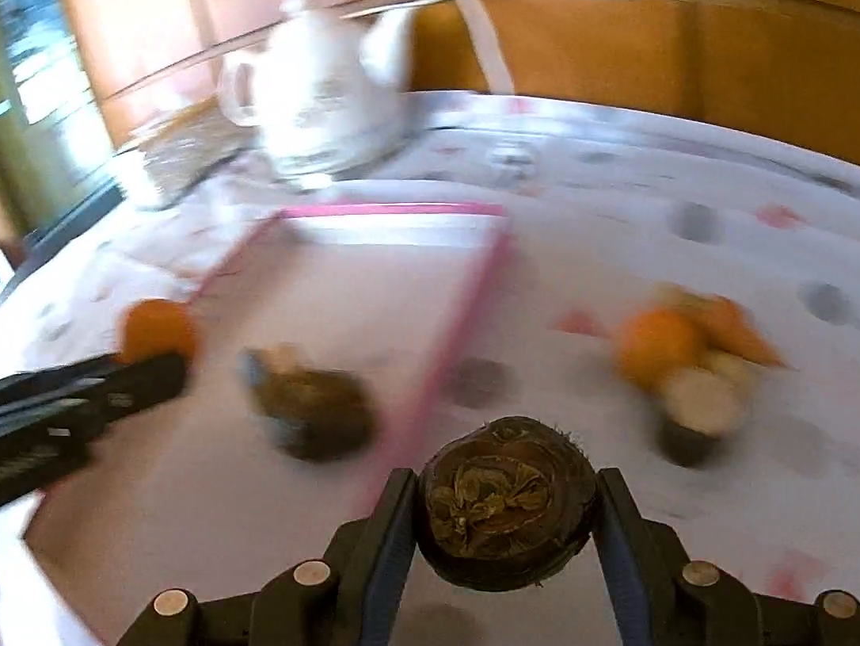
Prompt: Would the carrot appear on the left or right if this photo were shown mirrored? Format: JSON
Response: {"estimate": "left"}

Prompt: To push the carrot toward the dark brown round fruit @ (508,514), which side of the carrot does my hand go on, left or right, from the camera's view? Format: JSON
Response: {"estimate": "right"}

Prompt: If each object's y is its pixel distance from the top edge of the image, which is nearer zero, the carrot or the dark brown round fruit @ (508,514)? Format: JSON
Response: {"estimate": "the carrot"}

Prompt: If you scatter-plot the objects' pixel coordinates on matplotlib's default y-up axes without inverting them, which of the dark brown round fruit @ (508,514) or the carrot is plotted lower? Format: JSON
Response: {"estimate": "the carrot"}

